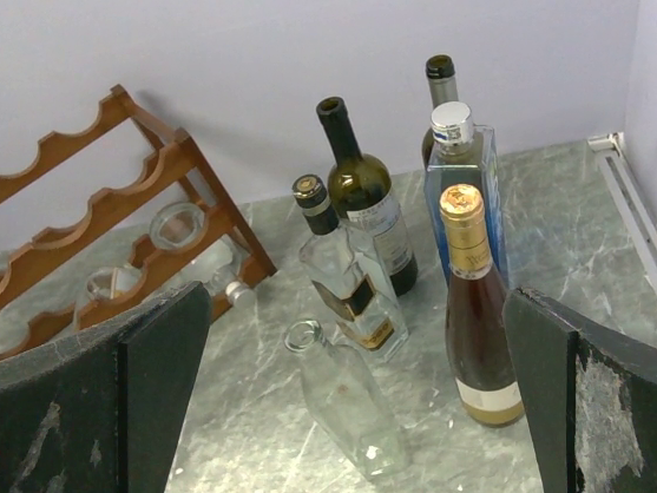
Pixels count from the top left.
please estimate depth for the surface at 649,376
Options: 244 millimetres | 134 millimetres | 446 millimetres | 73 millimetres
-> 73 millimetres
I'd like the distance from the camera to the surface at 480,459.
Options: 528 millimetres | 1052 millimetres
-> 528 millimetres
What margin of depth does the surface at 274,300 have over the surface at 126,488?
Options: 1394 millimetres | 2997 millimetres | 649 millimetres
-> 649 millimetres
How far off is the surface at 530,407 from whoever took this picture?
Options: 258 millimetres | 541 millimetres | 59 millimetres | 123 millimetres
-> 123 millimetres
